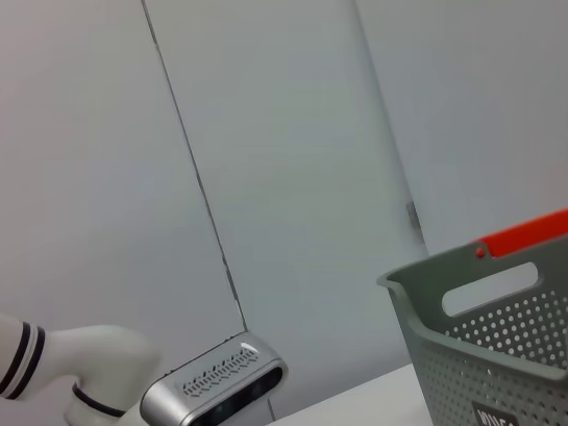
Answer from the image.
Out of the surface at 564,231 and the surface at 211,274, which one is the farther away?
The surface at 211,274.

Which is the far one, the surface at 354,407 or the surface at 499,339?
The surface at 354,407.

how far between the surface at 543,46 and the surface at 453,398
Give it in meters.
0.380 m.

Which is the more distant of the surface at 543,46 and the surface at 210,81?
The surface at 210,81.

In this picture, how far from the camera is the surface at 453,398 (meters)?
0.505 m.

